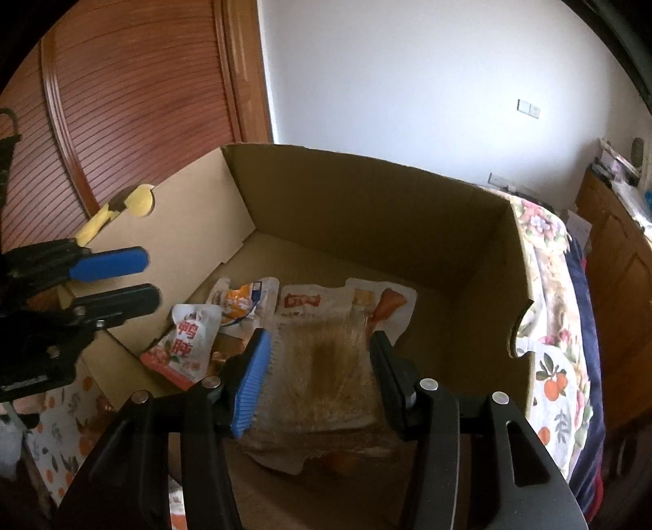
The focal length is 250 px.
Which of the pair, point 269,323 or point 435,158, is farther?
point 435,158

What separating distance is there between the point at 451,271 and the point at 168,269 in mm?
285

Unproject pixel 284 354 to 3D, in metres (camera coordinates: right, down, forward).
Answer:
(-0.015, 0.036, 0.101)

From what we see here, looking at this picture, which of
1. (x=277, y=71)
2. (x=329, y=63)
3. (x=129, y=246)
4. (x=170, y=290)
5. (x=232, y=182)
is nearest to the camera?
(x=129, y=246)

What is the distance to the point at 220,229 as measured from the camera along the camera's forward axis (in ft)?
0.91

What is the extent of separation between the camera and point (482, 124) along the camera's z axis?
1175mm

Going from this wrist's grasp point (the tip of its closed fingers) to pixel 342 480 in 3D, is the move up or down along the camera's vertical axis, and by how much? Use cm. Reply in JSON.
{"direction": "down", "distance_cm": 11.3}

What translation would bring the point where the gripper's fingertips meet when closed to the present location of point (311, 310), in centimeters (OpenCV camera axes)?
(-0.8, 0.1, 9.7)

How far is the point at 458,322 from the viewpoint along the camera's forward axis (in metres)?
0.19

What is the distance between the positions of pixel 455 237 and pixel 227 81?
3.459 ft

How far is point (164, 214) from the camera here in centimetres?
21.3

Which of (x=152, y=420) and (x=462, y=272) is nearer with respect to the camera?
(x=152, y=420)

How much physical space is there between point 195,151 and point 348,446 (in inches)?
39.72

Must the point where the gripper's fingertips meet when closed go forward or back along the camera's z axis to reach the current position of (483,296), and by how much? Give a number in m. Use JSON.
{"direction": "forward", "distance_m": 0.024}

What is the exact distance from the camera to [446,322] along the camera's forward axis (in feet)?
0.71

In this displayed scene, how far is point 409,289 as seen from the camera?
220 millimetres

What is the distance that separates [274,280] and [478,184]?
1.84 meters

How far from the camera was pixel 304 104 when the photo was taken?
165.3 centimetres

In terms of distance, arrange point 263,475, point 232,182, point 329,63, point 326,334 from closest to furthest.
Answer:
point 326,334
point 263,475
point 232,182
point 329,63

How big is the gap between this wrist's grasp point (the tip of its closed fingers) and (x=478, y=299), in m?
0.12

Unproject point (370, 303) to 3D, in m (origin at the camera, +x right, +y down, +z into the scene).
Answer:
(0.046, 0.030, 0.221)

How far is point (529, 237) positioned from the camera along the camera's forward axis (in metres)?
0.67

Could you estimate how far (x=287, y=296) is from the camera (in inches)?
9.50

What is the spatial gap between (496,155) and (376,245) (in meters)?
1.71

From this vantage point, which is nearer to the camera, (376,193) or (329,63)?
(376,193)

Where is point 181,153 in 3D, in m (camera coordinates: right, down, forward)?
(-0.502, -0.422, 0.742)

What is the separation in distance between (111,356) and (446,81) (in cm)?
185.0
